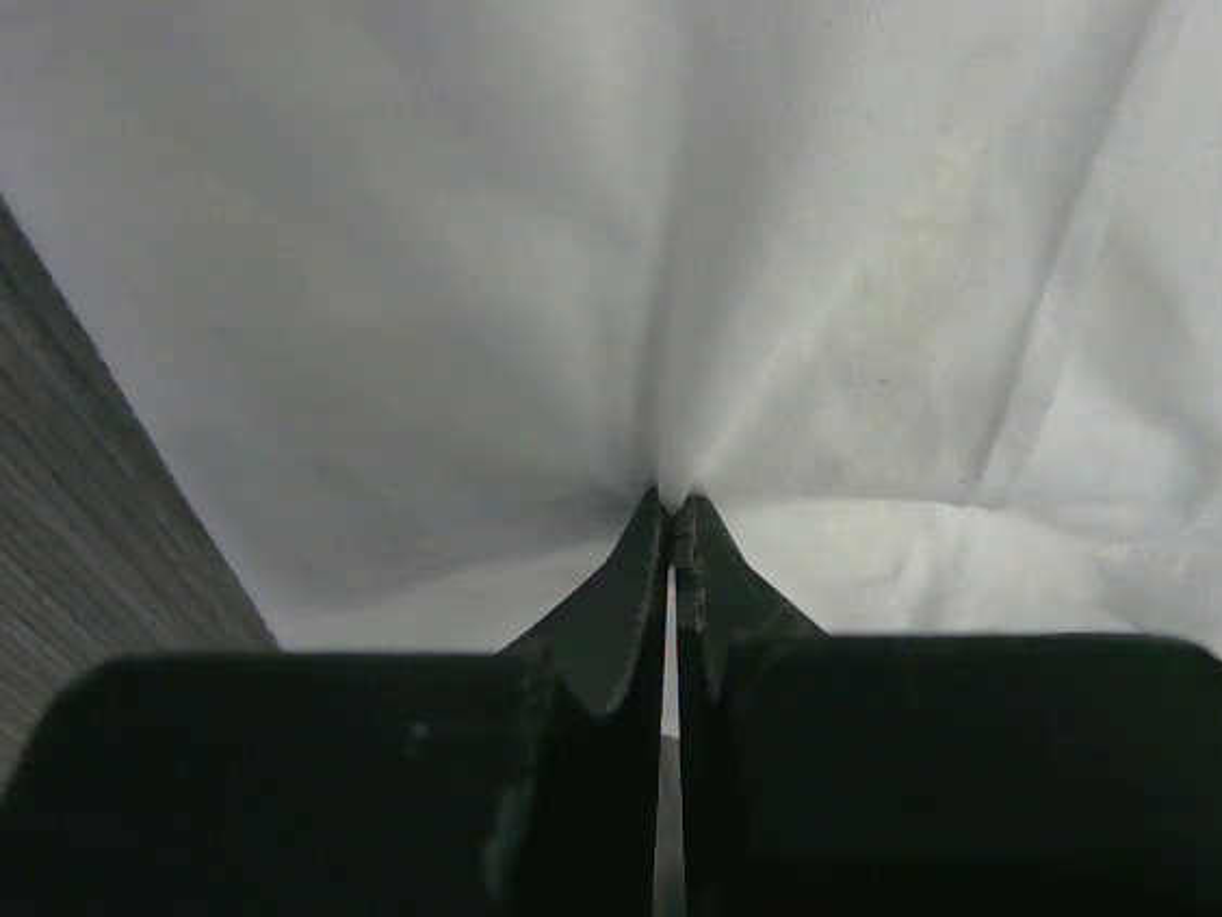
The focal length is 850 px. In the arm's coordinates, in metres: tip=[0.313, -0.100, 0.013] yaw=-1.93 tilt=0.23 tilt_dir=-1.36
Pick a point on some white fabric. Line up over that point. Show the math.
White fabric: at (932, 222)
Spot straight below the gripper: (676, 505)
Error right in the image ≈ 0.039 m
Error up in the image ≈ 0.051 m
Image right, in the arm's axes = (cos(yaw), sin(yaw)) = (cos(-1.93), sin(-1.93)) = (-0.352, -0.936)
Image up, in the arm's axes = (-sin(yaw), cos(yaw)) = (0.936, -0.352)
Move = error right × image right + error up × image up = 0.039 × (-0.352, -0.936) + 0.051 × (0.936, -0.352) = (0.034, -0.054) m
Target = tip + move = (0.313, -0.100) + (0.034, -0.054) = (0.347, -0.154) m
Length of the move = √(0.034² + (-0.054)²) = 0.064 m
Lined up before the move (within 0.02 m)? 0.064 ≥ 0.02, so no
